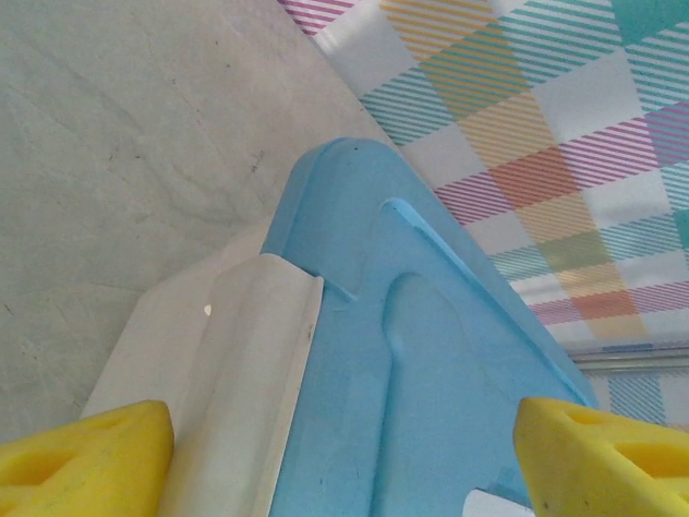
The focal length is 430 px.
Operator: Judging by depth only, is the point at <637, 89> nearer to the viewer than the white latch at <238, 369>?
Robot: no
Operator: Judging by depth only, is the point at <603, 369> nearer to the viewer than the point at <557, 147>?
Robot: no
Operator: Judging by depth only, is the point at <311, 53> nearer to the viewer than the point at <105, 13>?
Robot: no
